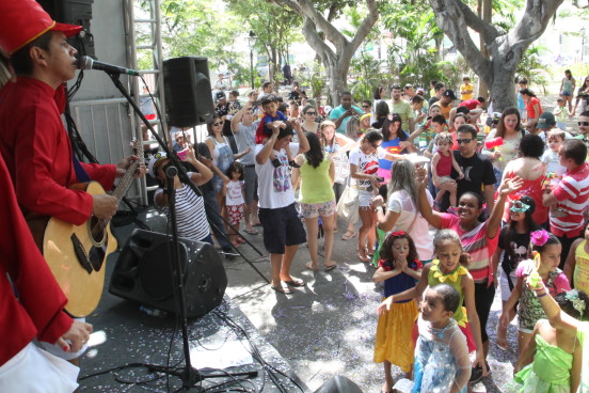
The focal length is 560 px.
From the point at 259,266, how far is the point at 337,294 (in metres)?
1.34

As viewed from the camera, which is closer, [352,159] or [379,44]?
[352,159]

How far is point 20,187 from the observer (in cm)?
256

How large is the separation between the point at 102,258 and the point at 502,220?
3.21 m

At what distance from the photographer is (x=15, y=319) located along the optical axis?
73.0 inches

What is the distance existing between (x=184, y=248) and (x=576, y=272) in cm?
298

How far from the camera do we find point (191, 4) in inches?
1032

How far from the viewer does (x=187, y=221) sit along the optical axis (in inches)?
213

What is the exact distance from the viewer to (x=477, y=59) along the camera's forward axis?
37.2ft

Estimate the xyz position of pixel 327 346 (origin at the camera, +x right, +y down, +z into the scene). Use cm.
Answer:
(29, 126, 496)

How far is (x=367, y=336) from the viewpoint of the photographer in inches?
201

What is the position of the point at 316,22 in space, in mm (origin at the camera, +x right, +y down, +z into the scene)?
(808, -6361, 20016)

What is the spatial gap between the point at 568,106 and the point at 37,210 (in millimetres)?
16973

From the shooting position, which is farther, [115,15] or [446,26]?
[446,26]

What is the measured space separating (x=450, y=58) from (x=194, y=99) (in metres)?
33.2

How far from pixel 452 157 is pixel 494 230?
1195 millimetres

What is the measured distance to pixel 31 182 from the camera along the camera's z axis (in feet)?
8.36

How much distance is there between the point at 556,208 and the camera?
4792 mm

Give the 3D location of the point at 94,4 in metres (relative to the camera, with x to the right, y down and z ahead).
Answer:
(-2.12, -2.04, 5.87)

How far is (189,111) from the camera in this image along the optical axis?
443 cm

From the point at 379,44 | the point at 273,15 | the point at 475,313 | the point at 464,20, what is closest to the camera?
the point at 475,313

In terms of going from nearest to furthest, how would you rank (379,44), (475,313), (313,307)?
(475,313) < (313,307) < (379,44)

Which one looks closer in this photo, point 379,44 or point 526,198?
point 526,198
